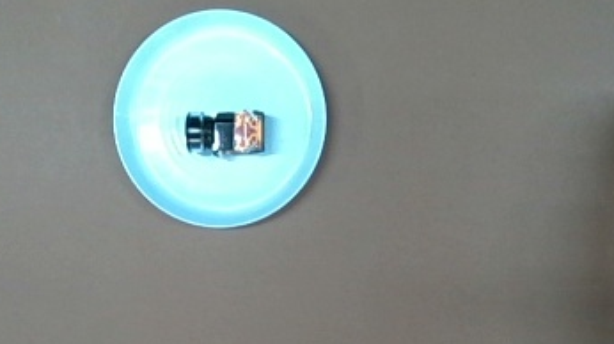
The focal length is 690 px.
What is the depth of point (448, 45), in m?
0.59
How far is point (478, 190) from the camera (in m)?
0.60
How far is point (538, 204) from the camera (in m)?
0.60
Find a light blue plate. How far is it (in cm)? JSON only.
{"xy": [212, 62], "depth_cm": 59.7}
